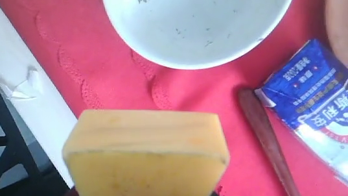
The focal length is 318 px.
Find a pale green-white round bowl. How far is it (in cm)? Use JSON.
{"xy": [199, 12], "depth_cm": 25.5}
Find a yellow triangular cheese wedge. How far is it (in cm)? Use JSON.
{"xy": [147, 167], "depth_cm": 8.6}
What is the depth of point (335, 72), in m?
0.20
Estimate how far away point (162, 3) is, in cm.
26.1
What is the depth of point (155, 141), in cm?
8.6
